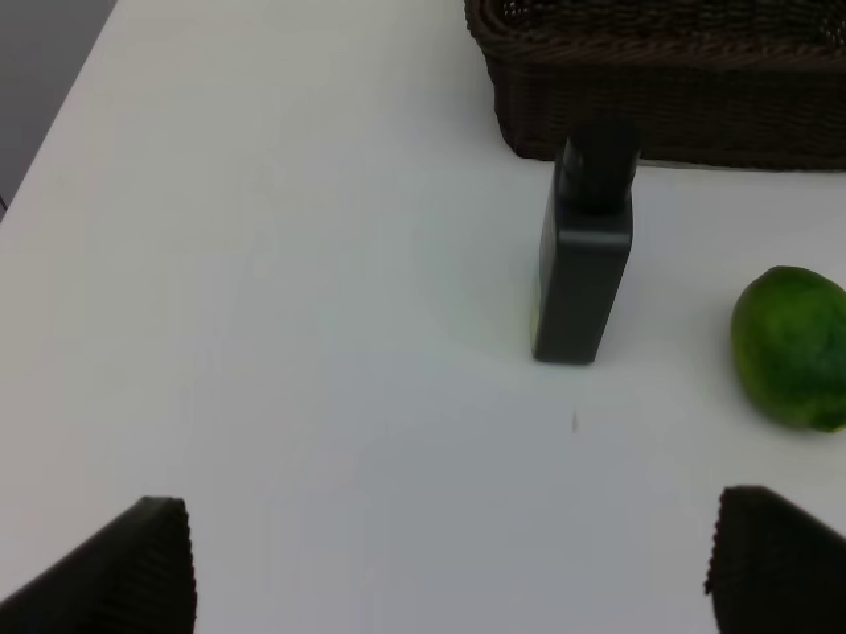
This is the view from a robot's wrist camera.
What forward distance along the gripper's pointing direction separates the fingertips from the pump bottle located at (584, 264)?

Around 23.6 centimeters forward.

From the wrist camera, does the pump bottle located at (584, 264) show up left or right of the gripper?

My answer: right.

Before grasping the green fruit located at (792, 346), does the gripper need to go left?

no

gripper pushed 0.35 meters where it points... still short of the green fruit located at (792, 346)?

no

